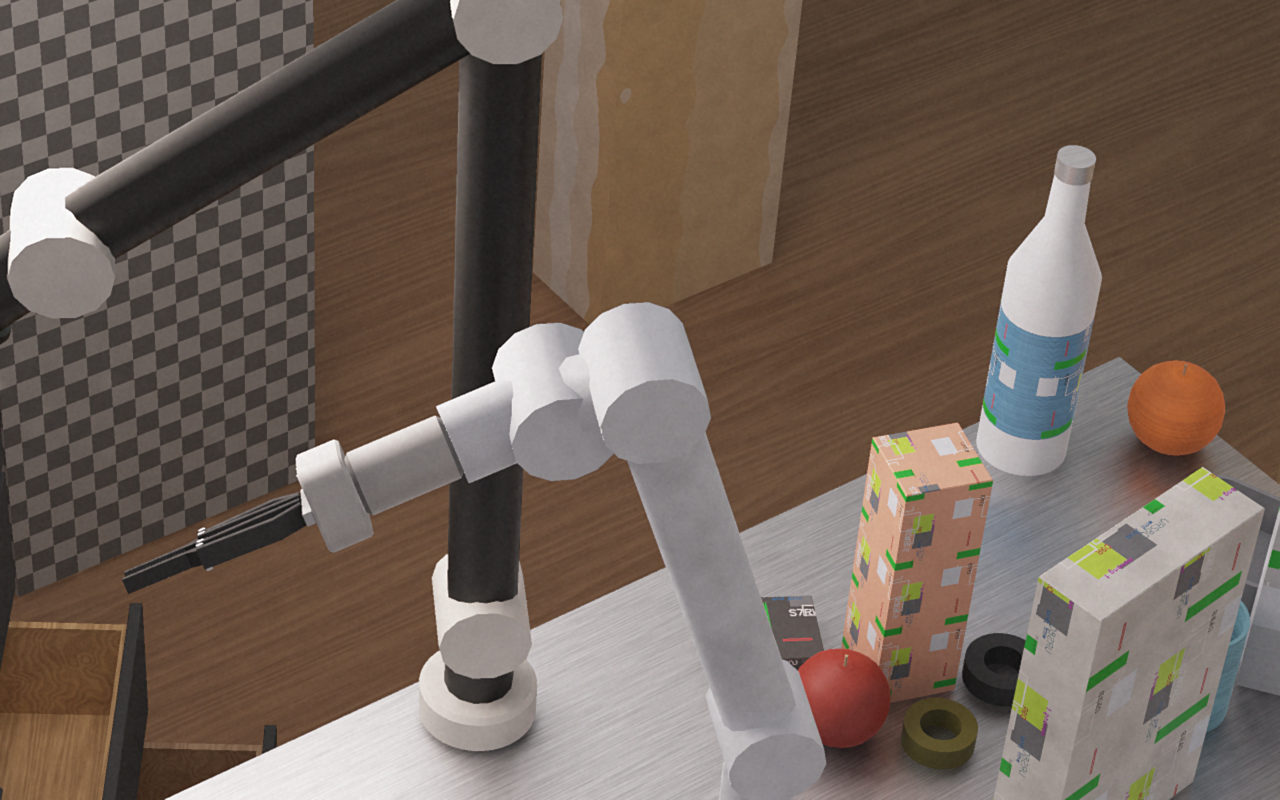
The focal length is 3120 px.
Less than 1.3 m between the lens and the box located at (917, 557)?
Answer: nope
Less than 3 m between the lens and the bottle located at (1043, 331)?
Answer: yep
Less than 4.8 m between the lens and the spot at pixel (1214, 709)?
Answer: yep
